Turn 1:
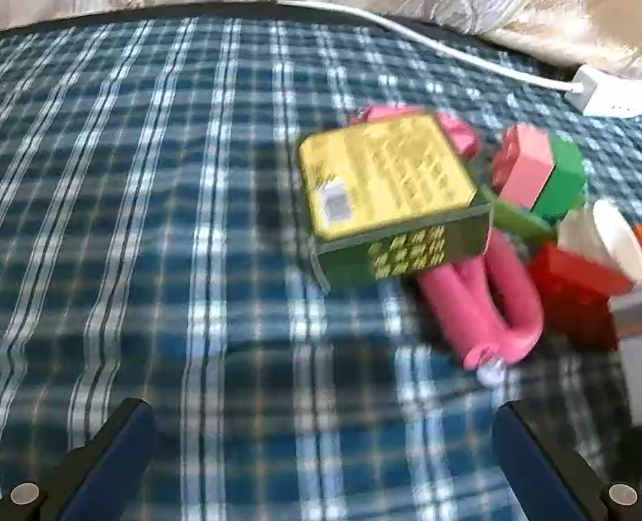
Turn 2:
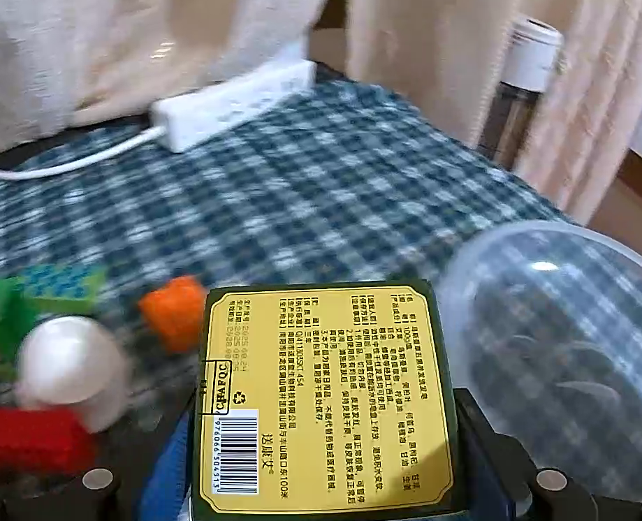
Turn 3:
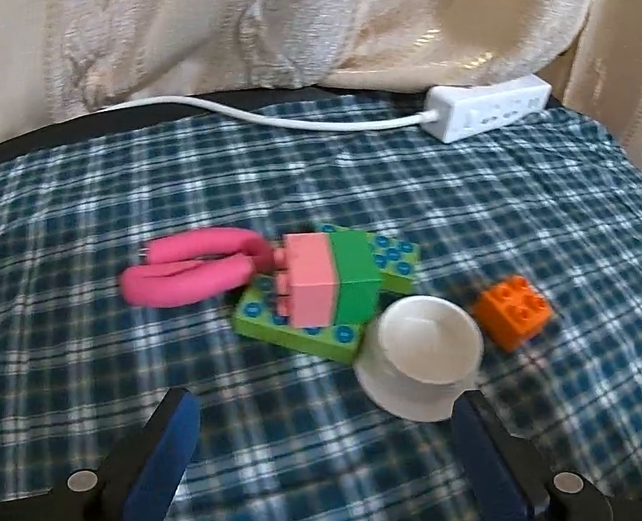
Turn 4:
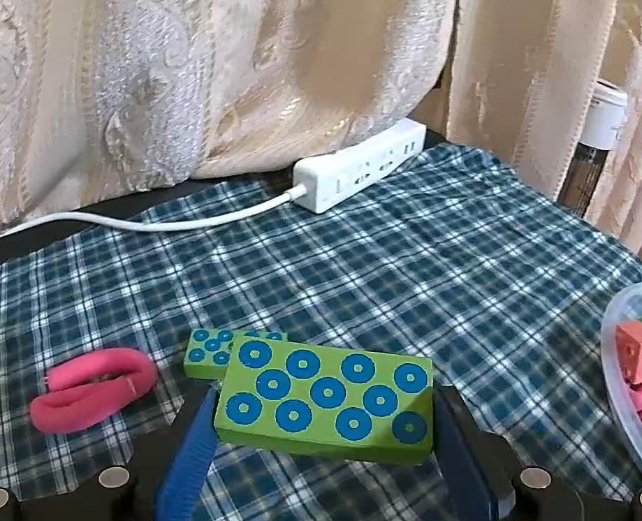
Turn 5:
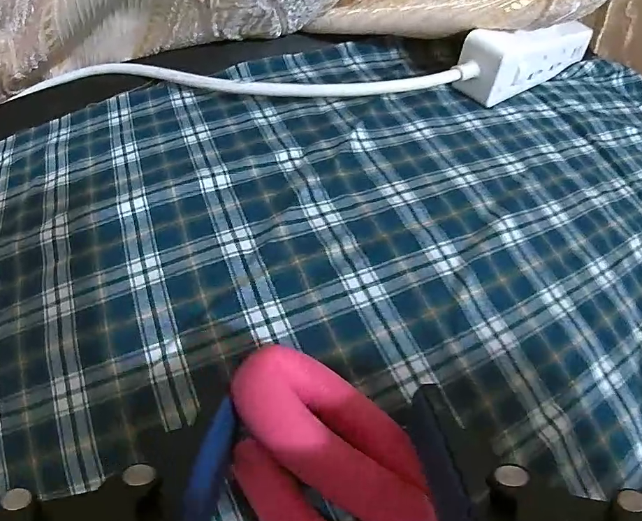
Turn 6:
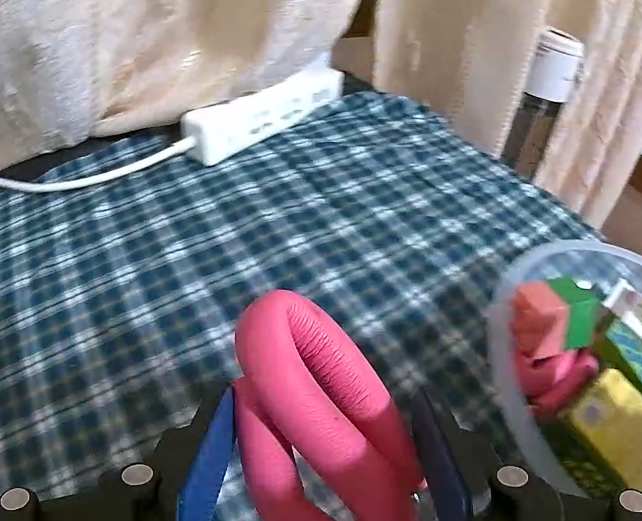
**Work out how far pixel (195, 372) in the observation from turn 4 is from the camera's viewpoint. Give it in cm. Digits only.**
24.2

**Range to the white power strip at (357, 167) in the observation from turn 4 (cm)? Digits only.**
40.3

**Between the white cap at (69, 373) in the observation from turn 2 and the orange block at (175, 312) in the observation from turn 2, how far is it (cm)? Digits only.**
6.6

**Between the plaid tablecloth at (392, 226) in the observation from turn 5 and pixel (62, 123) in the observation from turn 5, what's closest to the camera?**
plaid tablecloth at (392, 226) in the observation from turn 5

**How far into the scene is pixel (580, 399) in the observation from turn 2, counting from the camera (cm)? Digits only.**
21.5

